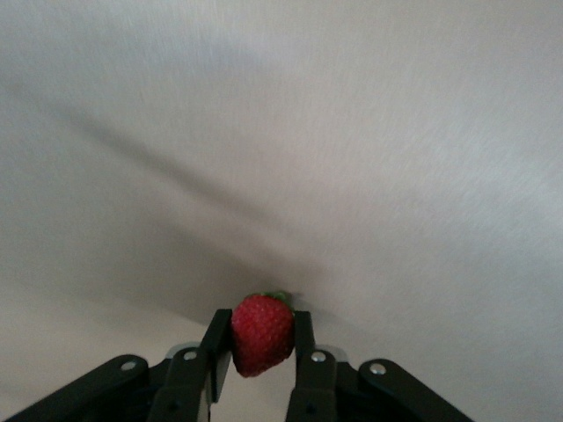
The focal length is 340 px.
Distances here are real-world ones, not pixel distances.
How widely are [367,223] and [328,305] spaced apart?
0.146 ft

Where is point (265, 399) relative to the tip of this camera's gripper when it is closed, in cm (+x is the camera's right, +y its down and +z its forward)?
(0.0, 3.7, 1.7)

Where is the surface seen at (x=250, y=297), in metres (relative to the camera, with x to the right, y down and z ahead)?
(-0.016, 0.038, 0.157)

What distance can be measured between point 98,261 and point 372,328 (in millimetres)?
138

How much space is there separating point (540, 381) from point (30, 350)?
265mm

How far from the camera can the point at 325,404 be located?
0.09 metres

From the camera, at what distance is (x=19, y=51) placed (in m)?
0.14

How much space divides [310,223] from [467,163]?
2.83 inches

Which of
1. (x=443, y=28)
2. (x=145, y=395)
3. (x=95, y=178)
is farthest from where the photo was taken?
(x=95, y=178)

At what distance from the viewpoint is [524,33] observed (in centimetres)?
13.1

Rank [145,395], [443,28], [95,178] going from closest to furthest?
[145,395], [443,28], [95,178]

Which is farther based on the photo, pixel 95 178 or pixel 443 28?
pixel 95 178

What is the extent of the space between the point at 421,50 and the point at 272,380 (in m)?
0.17

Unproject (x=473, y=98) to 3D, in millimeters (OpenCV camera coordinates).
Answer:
(77, -47, 138)

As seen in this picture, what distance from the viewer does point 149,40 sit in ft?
0.46

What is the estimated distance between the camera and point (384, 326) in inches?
6.56

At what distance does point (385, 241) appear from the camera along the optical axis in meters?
0.15

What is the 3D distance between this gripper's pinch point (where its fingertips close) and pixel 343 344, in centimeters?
4.1

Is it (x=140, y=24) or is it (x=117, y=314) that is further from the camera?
(x=117, y=314)

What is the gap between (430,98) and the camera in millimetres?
139

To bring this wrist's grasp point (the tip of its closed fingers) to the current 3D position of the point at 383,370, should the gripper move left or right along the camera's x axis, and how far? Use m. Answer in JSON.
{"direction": "right", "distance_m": 0.042}

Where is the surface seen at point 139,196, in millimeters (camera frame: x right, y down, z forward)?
(-66, -8, 156)

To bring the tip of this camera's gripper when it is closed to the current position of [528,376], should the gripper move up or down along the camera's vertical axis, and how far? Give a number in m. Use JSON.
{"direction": "down", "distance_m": 0.019}

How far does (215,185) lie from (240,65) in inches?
2.04

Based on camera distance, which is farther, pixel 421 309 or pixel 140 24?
pixel 421 309

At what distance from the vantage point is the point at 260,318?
141 mm

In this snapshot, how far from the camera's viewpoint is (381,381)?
10.3 cm
